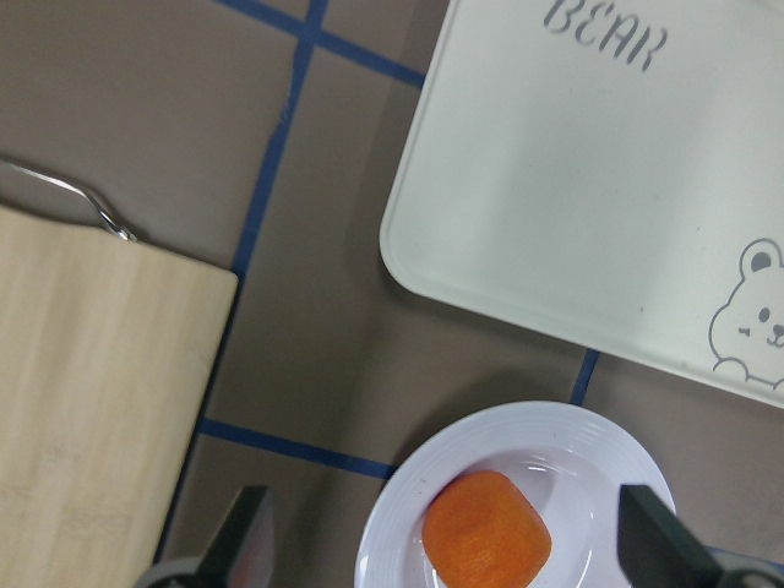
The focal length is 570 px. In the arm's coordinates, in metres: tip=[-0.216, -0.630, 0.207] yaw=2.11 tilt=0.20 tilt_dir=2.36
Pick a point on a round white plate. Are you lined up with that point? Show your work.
Round white plate: at (567, 458)
Where the gripper would land: (354, 368)
Offset right in the image ≈ 0.136 m
Offset up in the image ≈ -0.064 m
Image right, in the arm's axes = (cos(yaw), sin(yaw)) = (cos(2.11), sin(2.11)) = (-0.513, 0.858)
Image up, in the arm's axes = (-sin(yaw), cos(yaw)) = (-0.858, -0.513)
Move = offset right · image right + offset up · image up = 0.136 · (-0.513, 0.858) + (-0.064) · (-0.858, -0.513) = (-0.015, 0.150) m
Goal = tip + move = (-0.216, -0.630) + (-0.015, 0.150) = (-0.231, -0.480) m
Length of the move = √((-0.015)² + 0.150²) = 0.151 m
Lined up (within 0.02 m)? 0.151 ≥ 0.02, so no
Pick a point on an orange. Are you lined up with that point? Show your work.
Orange: at (485, 539)
Where the gripper would land: (354, 368)
Offset right in the image ≈ 0.065 m
Offset up in the image ≈ -0.092 m
Image right, in the arm's axes = (cos(yaw), sin(yaw)) = (cos(2.11), sin(2.11)) = (-0.513, 0.858)
Image up, in the arm's axes = (-sin(yaw), cos(yaw)) = (-0.858, -0.513)
Move = offset right · image right + offset up · image up = 0.065 · (-0.513, 0.858) + (-0.092) · (-0.858, -0.513) = (0.046, 0.103) m
Goal = tip + move = (-0.216, -0.630) + (0.046, 0.103) = (-0.170, -0.527) m
Length of the move = √(0.046² + 0.103²) = 0.113 m
Lined up (within 0.02 m)? 0.113 ≥ 0.02, so no
